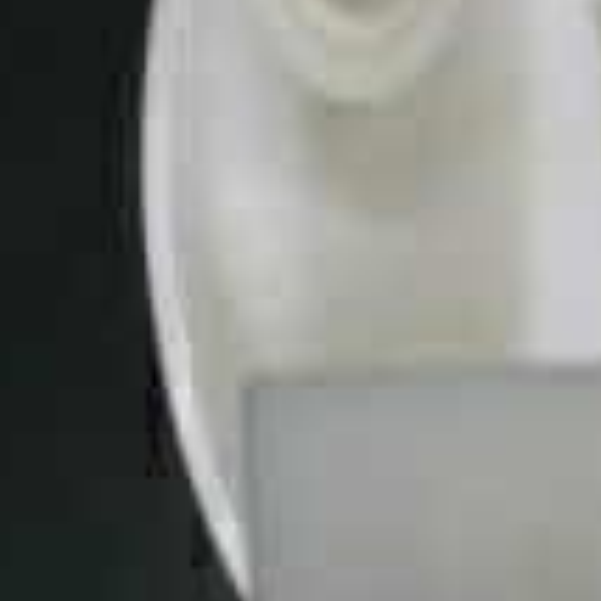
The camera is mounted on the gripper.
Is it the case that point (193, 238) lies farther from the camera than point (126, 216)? Nope.
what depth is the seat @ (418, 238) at Roughly 141 mm.
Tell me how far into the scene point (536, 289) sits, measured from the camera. Roughly 140 mm.
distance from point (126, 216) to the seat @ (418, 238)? Roughly 50 mm.
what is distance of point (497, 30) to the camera Roughly 135 mm.
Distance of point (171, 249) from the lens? Roughly 122 mm.
